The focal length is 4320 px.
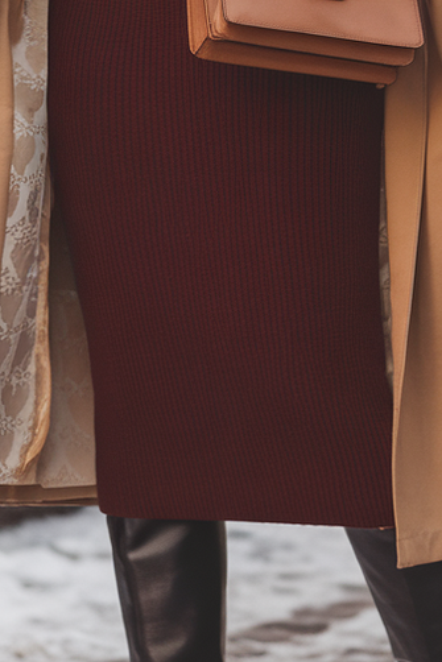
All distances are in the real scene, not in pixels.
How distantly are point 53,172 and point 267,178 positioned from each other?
0.39m

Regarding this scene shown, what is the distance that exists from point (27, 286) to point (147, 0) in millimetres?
495

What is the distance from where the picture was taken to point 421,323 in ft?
16.8

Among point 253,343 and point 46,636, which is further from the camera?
point 46,636

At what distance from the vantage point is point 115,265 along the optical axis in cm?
517

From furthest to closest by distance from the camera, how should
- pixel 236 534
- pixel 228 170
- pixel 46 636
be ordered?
pixel 236 534, pixel 46 636, pixel 228 170

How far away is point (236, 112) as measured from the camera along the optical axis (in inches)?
198

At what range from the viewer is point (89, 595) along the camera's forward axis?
333 inches

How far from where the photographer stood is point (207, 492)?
16.9ft

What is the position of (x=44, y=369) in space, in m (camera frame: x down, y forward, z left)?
(0.05, 5.38, 0.22)

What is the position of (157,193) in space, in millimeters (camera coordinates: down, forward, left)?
(-162, 5081, 75)

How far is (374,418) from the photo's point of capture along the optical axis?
5.11 m

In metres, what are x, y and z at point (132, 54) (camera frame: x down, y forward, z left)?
(-0.32, 5.07, 0.10)

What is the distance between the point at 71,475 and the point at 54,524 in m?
4.16

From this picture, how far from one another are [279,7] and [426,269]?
0.53 meters

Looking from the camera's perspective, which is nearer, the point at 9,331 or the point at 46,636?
the point at 9,331

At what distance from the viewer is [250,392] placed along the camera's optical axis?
16.7 ft

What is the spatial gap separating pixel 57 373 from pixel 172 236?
0.44m

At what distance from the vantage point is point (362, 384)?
201 inches

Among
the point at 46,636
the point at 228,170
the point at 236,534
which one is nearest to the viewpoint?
the point at 228,170

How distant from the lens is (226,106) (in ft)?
16.5

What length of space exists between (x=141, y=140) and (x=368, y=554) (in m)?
0.60

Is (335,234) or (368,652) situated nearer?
(335,234)
